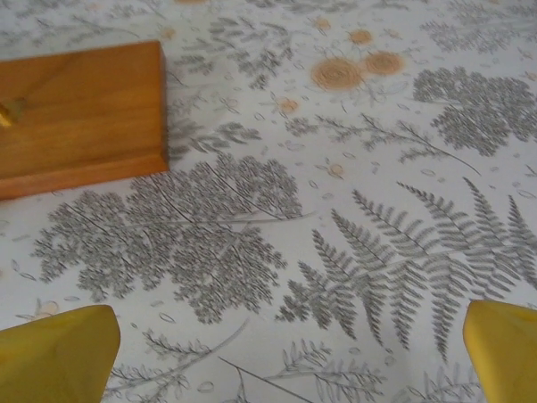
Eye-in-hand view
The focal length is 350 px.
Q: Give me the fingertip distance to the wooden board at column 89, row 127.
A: about 200 mm
